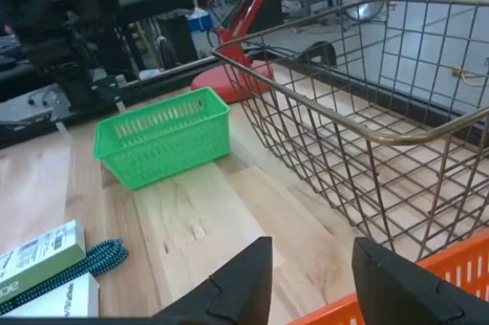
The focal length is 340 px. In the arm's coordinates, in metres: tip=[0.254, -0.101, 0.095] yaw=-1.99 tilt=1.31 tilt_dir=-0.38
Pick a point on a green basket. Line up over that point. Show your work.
Green basket: at (165, 137)
Spot straight below the gripper: below the picture
Gap right in the picture ≈ -0.148 m
Gap up in the picture ≈ 0.255 m
Picture right, in the arm's axes = (cos(yaw), sin(yaw)) = (cos(-1.99), sin(-1.99)) = (-0.407, -0.913)
Picture up, in the arm's axes = (-sin(yaw), cos(yaw)) = (0.913, -0.407)
Move = gap right × picture right + gap up × picture up = -0.148 × (-0.407, -0.913) + 0.255 × (0.913, -0.407) = (0.293, 0.031) m
Target = tip + move = (0.254, -0.101) + (0.293, 0.031) = (0.547, -0.070) m
Distance to move = √(0.293² + 0.031²) = 0.295 m
Lined up already (within 0.02 m)? 0.295 ≥ 0.02, so no
